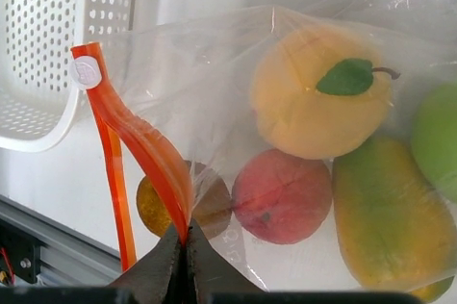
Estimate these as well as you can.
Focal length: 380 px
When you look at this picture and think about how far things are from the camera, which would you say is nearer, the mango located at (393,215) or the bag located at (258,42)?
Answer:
the mango
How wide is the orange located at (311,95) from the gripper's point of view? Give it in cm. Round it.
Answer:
9 centimetres
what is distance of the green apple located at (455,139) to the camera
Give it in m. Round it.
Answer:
0.22 metres
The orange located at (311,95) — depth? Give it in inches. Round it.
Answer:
9 inches
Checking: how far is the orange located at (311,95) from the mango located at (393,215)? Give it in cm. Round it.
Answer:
9 centimetres
